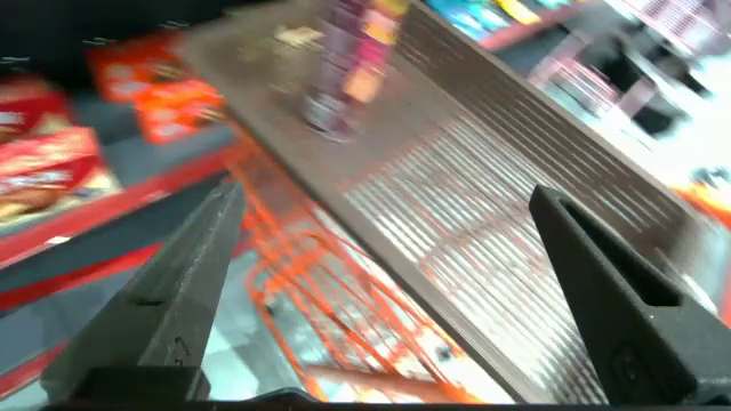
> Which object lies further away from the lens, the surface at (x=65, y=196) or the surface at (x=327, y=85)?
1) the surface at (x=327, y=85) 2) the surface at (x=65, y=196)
2
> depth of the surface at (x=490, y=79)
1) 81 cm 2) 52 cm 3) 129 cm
2
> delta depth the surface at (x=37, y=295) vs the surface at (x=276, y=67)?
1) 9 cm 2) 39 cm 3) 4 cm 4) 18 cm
2
